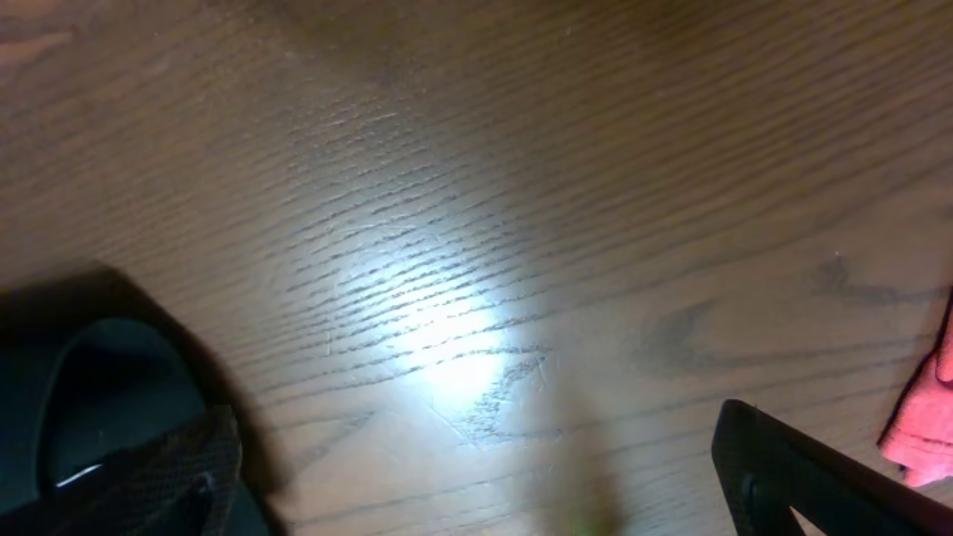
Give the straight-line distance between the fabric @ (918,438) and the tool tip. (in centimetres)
Close to 27.2 centimetres.
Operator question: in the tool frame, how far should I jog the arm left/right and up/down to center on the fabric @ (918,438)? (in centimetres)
You'd move 22.3 centimetres to the right and 10.7 centimetres down.
